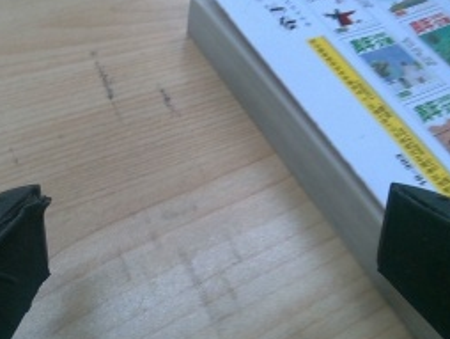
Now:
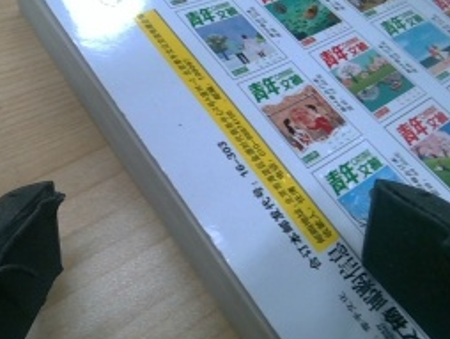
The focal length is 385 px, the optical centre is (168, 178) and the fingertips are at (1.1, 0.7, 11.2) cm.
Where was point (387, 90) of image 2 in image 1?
out of view
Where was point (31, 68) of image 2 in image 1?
[202, 82]
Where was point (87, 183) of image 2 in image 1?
[262, 185]
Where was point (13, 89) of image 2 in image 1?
[189, 100]
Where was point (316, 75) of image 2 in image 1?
out of view
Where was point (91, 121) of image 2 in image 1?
[259, 131]
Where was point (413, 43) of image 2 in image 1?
out of view
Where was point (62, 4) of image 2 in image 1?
[246, 27]
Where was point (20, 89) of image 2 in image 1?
[195, 100]
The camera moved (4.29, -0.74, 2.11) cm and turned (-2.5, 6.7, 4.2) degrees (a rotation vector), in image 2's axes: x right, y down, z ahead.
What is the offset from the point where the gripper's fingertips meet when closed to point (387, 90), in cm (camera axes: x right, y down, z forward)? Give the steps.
In image 1: out of view, so can't triangulate
Depth ≈ 12.8 cm
Right of the camera = (x − centre x) × depth ÷ focal length = (387 − 168) × 12.8 ÷ 385 = 7.3 cm
Down from the camera = (y − centre y) × depth ÷ focal length = (90 − 178) × 12.8 ÷ 385 = -2.9 cm
From the fingertips = (right, down, depth) − fingertips = (7.3, -2.9, 12.8) − (1.1, 0.7, 11.2) = (6.2, -3.6, 1.6) cm
Between the fingers? no
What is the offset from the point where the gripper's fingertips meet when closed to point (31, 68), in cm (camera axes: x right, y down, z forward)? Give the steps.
In image 1: (202, 82)
Lens distortion: small
Corrected for the turn = (202, 82) rotated by (2.5, -6.7, -4.2) degrees = (149, 64)
Shift in x = 149 − 31 = 118 px
Pixels from centre = 149 − 168 = -19 px
Depth = (focal length × move right − pixels from centre × move ahead) ÷ shift = (385 × 4.29 − (-19) × 2.11) ÷ 118 = (1651.65 − (-40.09)) ÷ 118 = 1691.74 ÷ 118 = 14.3 cm
Right of the camera = (x − centre x) × depth ÷ focal length = (31 − 168) × 14.3 ÷ 385 = -5.1 cm
Down from the camera = (y − centre y) × depth ÷ focal length = (68 − 178) × 14.3 ÷ 385 = -4.1 cm
From the fingertips = (right, down, depth) − fingertips = (-5.1, -4.1, 14.3) − (1.1, 0.7, 11.2) = (-6.2, -4.8, 3.1) cm
Between the fingers? no
